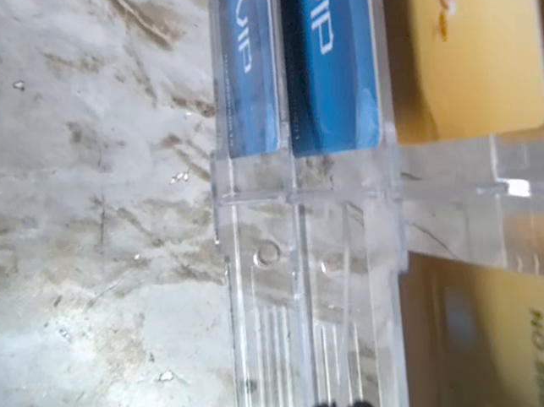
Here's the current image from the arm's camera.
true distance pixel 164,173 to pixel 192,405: 3 in
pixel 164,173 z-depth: 8 in
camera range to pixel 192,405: 8 in
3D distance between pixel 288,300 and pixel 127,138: 3 in
